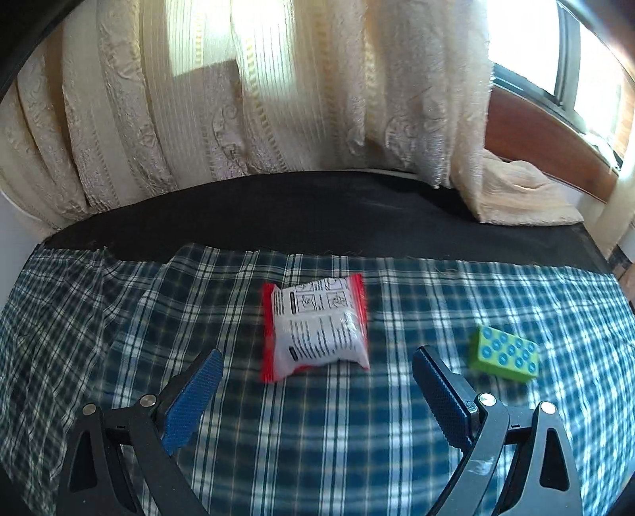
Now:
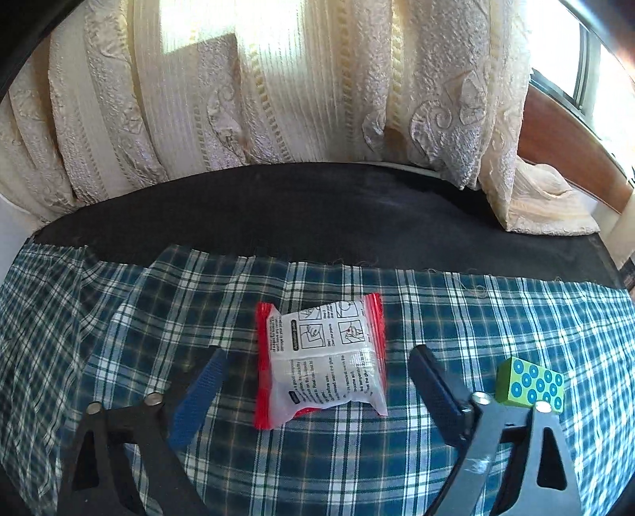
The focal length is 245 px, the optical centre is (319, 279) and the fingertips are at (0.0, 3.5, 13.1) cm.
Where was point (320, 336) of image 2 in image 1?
[312, 303]
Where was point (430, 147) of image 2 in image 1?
[403, 154]
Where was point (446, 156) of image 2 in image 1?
[417, 160]
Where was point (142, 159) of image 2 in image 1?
[155, 170]
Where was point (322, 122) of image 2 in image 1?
[312, 137]
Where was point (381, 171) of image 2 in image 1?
[366, 176]
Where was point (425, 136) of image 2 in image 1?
[398, 145]
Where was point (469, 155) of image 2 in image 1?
[436, 158]
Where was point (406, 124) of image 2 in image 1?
[381, 136]
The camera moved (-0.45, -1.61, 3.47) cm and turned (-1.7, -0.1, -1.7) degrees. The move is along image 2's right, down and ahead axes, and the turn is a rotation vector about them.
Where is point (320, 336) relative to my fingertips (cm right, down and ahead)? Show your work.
Same point in image 1: (312, 303)
Lens distortion: small
With the camera's turn undone = (312, 303) rotated by (1.7, 0.1, 1.7) degrees = (312, 295)
Parallax in y = 295 - 336 = -41 px
Pixels from centre = 295 - 279 = 16 px
Depth = (focal length * move down - pixels from centre * move ahead) / parallax = (245 * (-1.61) - 16 * 3.47) / (-41) = (-394.45 - 55.52) / (-41) = -449.97 / (-41) = 11.0 cm
Right of the camera = (x - centre x) * depth / focal length = (320 - 319) * 11.0 / 245 = 0.0 cm
Down from the camera = (y - centre y) * depth / focal length = (336 - 279) * 11.0 / 245 = 2.6 cm
Offset = (right, down, depth) - fingertips = (0.0, 2.6, 11.0) - (0.0, 3.5, 13.1) = (0.0, -0.9, -2.1) cm
Would the fingertips close on that exact spot? maybe
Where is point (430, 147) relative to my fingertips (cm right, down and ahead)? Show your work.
Same point in image 1: (403, 154)
Lens distortion: too large to triangulate
Depth ~ 14.8 cm
Right of the camera ~ 8.2 cm
Down from the camera ~ -9.7 cm
Offset = (right, down, depth) - fingertips = (8.2, -9.7, 14.8) - (0.0, 3.5, 13.1) = (8.2, -13.2, 1.7) cm
Would the fingertips close on that exact spot? no
